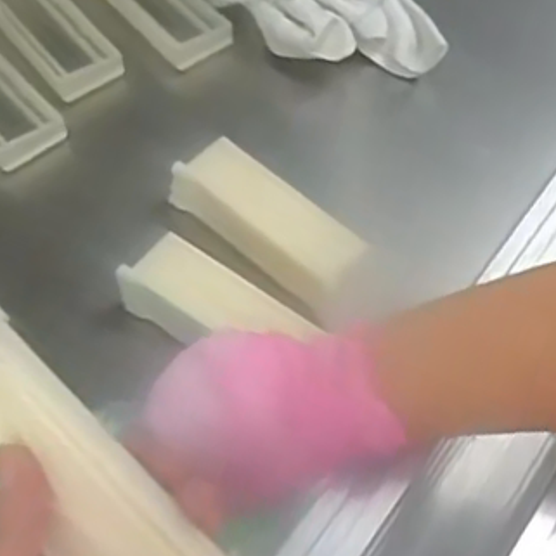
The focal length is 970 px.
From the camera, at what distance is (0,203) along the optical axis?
646 mm

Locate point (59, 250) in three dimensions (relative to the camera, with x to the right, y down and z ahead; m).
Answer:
(-0.141, -0.018, 0.633)

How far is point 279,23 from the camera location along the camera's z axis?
2.252ft

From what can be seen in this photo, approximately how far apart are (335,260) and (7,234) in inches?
8.49

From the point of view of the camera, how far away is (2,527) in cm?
30.8

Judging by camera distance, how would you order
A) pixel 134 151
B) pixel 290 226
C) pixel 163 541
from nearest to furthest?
pixel 163 541
pixel 290 226
pixel 134 151

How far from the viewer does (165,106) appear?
0.705 metres

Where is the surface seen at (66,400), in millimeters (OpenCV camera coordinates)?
(-69, 40, 324)

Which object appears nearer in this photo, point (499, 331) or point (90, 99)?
point (499, 331)

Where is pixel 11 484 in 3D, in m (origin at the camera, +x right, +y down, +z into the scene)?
(-0.084, 0.065, 0.314)

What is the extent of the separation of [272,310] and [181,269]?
60 millimetres

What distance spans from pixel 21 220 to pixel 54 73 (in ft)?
0.383

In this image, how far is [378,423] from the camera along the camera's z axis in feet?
1.260

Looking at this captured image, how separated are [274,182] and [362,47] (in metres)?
0.165

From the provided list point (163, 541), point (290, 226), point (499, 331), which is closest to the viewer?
point (163, 541)

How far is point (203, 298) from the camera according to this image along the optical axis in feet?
1.800

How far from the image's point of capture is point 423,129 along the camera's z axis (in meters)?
0.707

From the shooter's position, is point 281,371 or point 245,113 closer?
point 281,371

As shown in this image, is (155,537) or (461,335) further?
(461,335)

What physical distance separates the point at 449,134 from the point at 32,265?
31.1cm

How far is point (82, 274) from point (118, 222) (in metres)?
0.048

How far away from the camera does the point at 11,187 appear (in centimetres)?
65.0

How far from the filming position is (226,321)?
542mm
